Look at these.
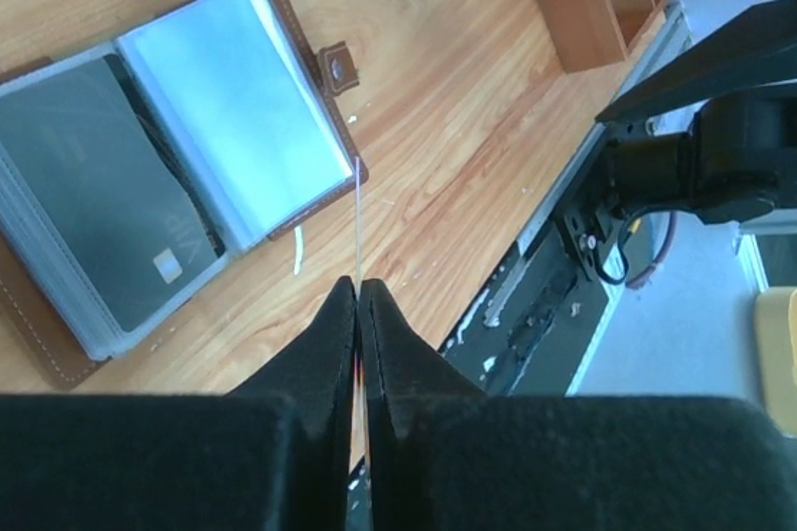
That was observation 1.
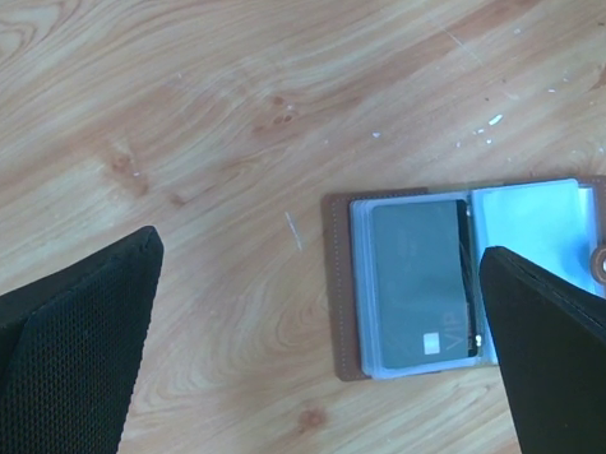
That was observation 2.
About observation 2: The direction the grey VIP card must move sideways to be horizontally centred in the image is left.
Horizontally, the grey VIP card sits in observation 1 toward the left.
